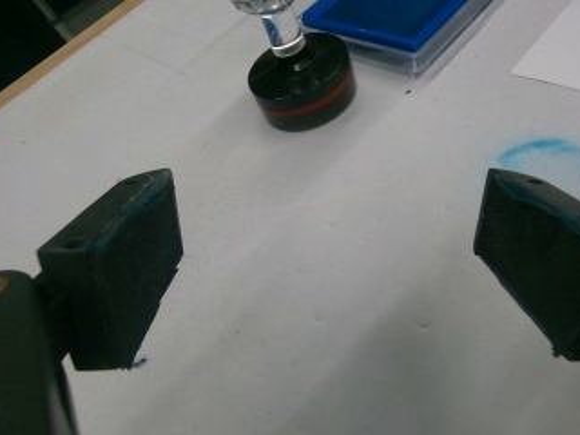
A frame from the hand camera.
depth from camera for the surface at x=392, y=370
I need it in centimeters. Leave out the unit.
12.4
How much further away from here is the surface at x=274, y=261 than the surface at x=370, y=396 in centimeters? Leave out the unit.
4.1
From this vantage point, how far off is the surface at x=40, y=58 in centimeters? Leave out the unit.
147.0
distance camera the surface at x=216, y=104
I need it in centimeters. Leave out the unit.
24.1
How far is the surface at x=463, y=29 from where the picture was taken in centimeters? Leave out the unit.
20.0
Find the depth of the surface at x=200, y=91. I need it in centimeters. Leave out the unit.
25.7
